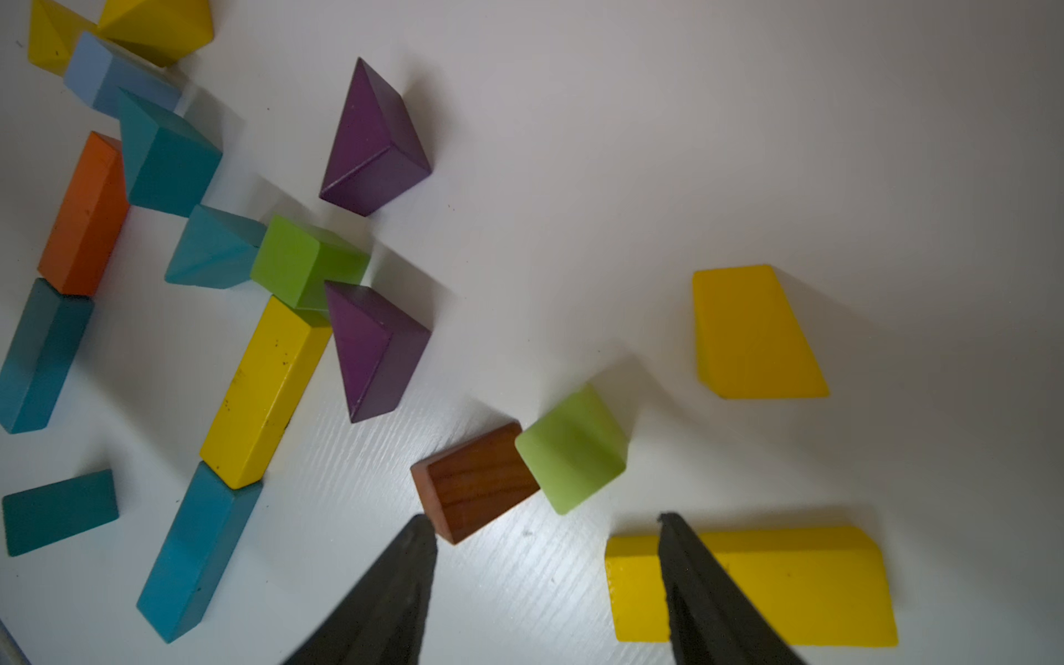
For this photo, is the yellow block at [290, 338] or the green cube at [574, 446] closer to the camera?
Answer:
The green cube.
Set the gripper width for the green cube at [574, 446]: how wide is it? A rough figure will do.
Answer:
3 cm.
